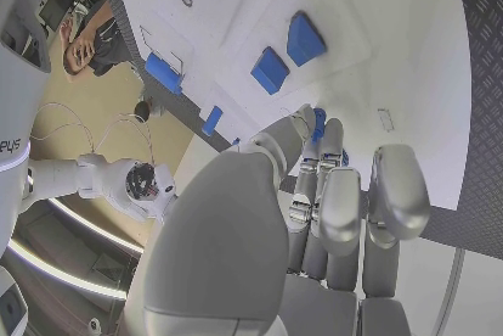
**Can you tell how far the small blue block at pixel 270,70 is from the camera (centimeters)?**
Roughly 10.5cm.

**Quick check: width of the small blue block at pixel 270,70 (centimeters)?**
Roughly 2.2cm.

